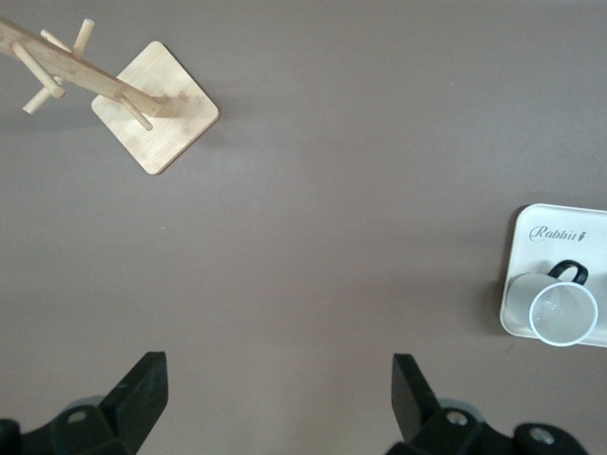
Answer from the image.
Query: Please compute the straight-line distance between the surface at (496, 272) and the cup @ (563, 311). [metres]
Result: about 0.120 metres
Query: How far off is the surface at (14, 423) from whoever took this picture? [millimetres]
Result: about 106 millimetres
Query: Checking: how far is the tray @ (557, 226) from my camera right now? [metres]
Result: about 0.618 metres
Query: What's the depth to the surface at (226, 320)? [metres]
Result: about 0.667 metres
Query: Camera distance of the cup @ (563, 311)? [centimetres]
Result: about 61.8 centimetres
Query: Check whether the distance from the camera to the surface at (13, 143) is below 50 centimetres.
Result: no
